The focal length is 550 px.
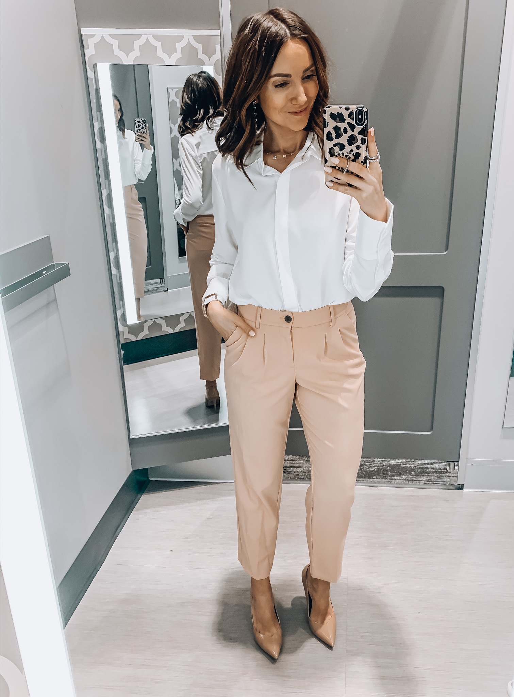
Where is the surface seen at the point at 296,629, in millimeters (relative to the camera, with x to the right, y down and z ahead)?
(90, 649, 1262)

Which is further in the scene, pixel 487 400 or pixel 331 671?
pixel 487 400

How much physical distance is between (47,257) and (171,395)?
0.65 m

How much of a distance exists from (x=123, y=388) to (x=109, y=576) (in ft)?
1.70

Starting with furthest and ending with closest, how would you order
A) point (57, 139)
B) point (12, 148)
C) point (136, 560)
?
point (136, 560), point (57, 139), point (12, 148)

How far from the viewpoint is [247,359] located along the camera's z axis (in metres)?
1.08

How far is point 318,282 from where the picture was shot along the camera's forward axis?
3.33ft

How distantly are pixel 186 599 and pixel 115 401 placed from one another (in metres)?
0.58

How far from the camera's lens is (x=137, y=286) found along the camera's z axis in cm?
153

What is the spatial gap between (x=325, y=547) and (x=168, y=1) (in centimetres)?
133

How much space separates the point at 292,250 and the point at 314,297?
0.10 metres

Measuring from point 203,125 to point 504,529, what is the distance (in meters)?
1.40

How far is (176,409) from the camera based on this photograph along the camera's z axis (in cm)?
170

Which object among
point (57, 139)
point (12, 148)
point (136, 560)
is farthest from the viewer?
point (136, 560)

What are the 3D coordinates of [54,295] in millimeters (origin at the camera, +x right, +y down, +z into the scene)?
(-453, -119, 1221)

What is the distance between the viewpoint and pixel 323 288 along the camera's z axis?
3.36ft

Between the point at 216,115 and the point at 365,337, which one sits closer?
the point at 216,115

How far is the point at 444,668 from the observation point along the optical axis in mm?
1150

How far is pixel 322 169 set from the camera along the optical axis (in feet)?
3.29

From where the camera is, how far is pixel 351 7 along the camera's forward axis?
4.62ft

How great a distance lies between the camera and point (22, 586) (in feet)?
1.83

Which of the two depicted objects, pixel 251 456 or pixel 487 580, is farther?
pixel 487 580

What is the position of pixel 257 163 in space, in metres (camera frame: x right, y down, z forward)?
(0.00, -0.35, 1.03)
